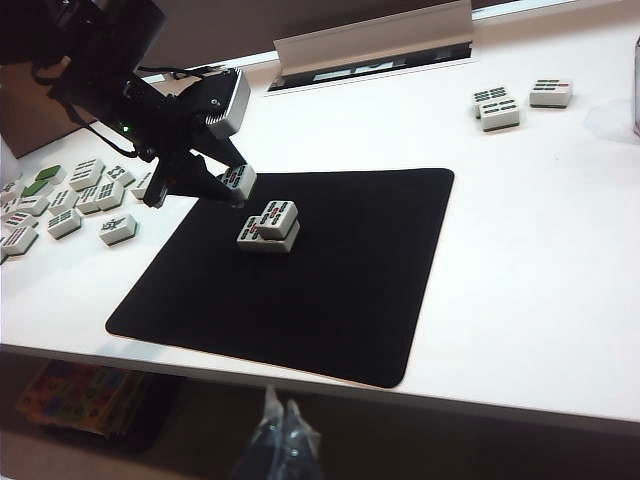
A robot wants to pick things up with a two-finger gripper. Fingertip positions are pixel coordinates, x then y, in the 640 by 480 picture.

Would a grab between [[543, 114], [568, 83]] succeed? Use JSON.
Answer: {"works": true}

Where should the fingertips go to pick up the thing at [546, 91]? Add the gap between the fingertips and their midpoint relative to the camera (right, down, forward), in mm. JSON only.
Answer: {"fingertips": [[522, 103], [578, 103]], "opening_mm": 64, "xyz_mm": [282, -170, 575]}

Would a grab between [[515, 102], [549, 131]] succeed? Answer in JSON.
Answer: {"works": false, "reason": "finger_hits_object"}

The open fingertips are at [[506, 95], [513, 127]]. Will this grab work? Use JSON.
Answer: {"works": true}

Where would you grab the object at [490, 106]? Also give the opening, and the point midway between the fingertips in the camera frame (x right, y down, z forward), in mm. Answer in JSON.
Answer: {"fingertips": [[468, 120], [522, 105]], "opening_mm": 68, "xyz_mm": [221, -164, 595]}

